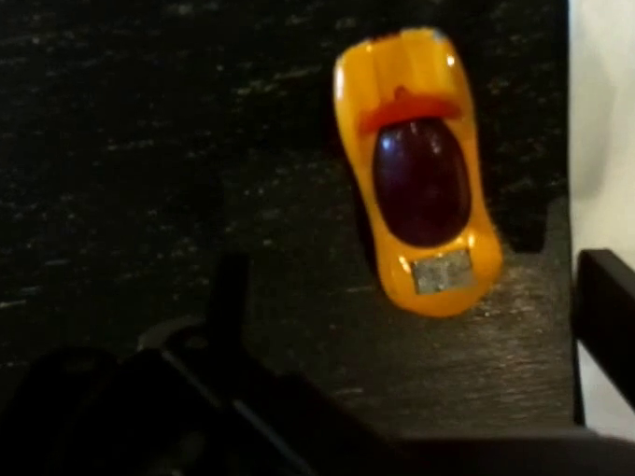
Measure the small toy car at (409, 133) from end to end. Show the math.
True size ≈ 7.0 cm
Opposite edges: (385, 36), (454, 313)
Size in the image = √((454 − 385)² + (313 − 36)²) = 285 px
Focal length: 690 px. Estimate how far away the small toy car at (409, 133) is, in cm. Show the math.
Depth = focal length × true size ÷ size in the image = 690 × 7.0 ÷ 285 = 16.9 cm
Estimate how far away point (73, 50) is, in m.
0.169
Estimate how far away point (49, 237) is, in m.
0.184
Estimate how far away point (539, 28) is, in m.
0.165
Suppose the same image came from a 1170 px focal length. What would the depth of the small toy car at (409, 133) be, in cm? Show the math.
Depth = focal length × true size ÷ size in the image = 1170 × 7.0 ÷ 285 = 28.7 cm
